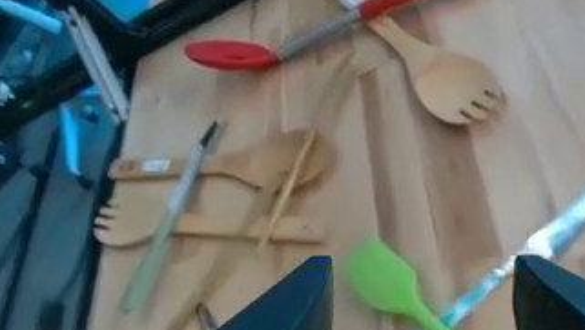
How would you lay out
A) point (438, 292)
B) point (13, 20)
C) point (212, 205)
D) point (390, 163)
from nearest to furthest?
1. point (438, 292)
2. point (390, 163)
3. point (212, 205)
4. point (13, 20)

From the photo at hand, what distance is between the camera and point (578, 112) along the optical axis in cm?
40.9

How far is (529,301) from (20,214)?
2876 mm

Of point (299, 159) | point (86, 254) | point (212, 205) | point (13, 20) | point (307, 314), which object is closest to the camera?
point (307, 314)

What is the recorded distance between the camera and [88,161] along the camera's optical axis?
8.390ft

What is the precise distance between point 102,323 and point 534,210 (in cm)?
41.6

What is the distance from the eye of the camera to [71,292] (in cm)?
61.9

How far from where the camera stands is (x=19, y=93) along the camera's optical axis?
0.94 meters

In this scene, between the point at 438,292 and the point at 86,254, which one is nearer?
the point at 438,292

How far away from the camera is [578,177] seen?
38.2cm

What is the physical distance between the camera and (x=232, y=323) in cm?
7.8

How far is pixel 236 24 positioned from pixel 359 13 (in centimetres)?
21.0

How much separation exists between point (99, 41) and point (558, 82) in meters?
0.59

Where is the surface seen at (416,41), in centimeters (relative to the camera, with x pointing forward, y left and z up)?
(54.5, -11.7, 11.6)

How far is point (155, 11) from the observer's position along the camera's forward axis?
0.84 metres

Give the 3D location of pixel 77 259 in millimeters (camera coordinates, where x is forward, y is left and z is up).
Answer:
(656, 224, -101)

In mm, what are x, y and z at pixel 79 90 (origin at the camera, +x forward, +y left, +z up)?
(888, 299, 106)

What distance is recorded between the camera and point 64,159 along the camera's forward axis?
2.70 metres

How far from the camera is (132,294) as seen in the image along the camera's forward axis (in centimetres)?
55.6

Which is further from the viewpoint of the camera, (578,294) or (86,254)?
(86,254)

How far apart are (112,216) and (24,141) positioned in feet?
8.73

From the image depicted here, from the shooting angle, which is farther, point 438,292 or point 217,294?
point 217,294

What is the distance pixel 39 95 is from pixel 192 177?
42.9cm
